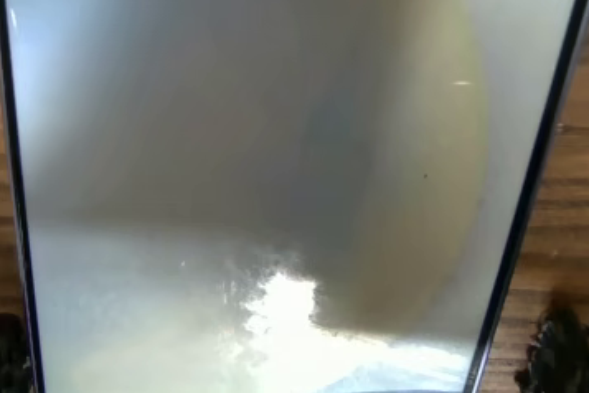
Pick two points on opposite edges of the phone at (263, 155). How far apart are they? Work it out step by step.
Real span: about 8.2 cm
Opposite edges: (10, 155), (543, 155)
Span in pixels = 543 - 10 = 533 px
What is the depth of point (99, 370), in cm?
9.6
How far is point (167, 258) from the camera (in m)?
0.087
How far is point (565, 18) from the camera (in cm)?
7.4
